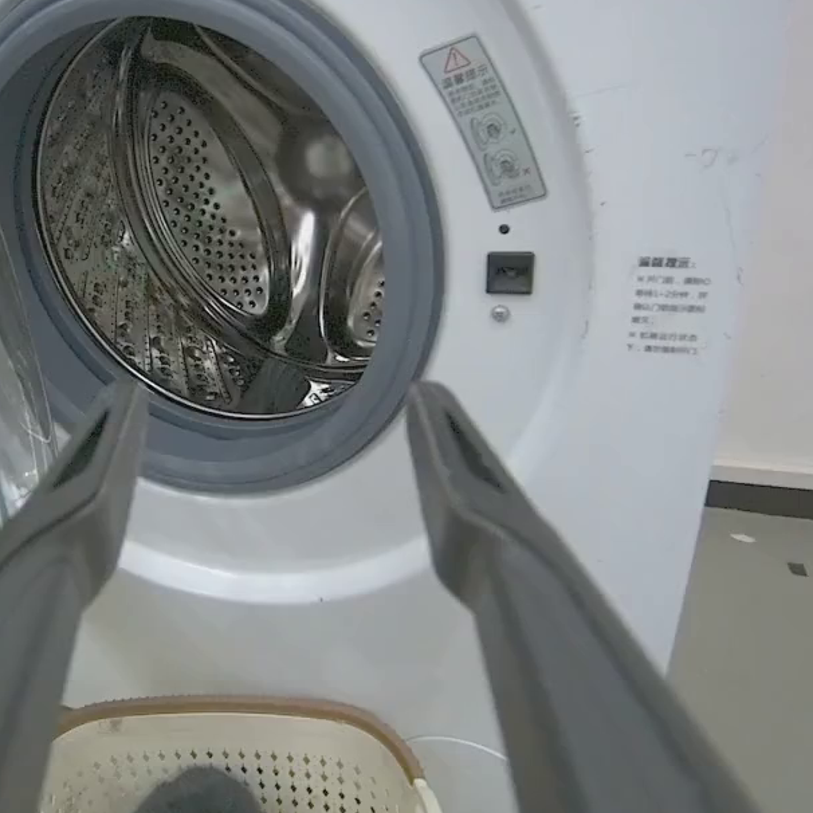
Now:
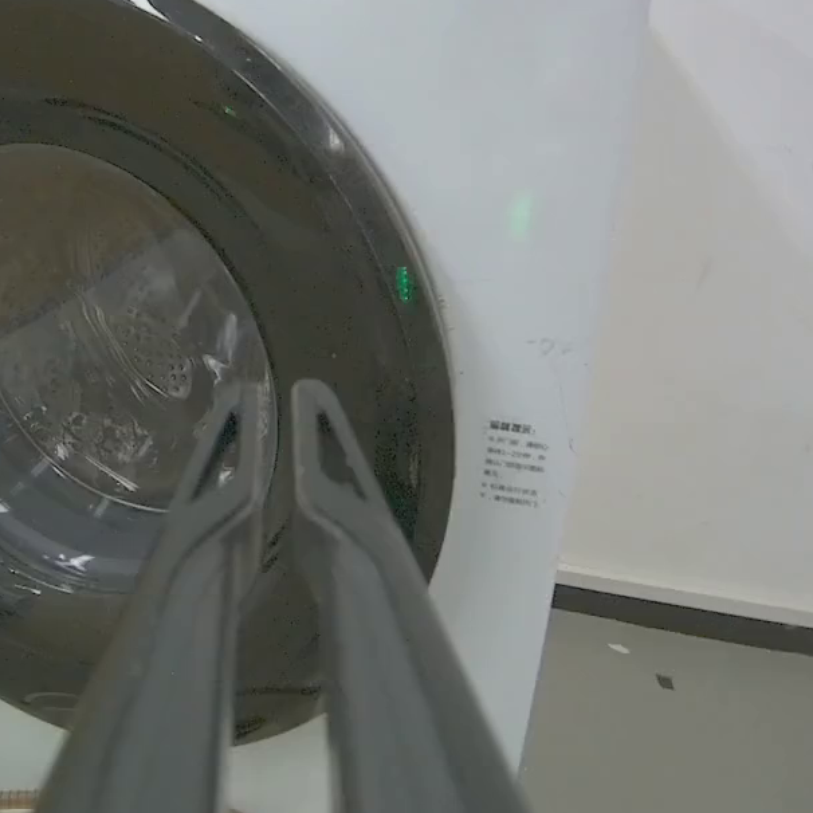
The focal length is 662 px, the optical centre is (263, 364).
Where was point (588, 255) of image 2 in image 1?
[759, 36]
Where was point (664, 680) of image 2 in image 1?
[797, 568]
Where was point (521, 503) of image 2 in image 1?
[677, 352]
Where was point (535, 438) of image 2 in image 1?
[695, 272]
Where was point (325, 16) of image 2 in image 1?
out of view
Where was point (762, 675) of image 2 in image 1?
out of view
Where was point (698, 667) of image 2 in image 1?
out of view
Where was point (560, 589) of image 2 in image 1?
hidden
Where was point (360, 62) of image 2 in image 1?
out of view
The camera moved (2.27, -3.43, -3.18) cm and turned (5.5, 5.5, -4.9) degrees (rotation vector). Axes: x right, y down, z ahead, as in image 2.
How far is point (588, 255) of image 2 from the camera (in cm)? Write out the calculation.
In image 1: (759, 36)
Lens distortion: too large to triangulate
Depth by eye ~ 30.0 cm
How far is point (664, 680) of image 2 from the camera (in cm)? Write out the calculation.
In image 1: (797, 568)
Lens distortion: too large to triangulate
Depth by eye ~ 80.3 cm
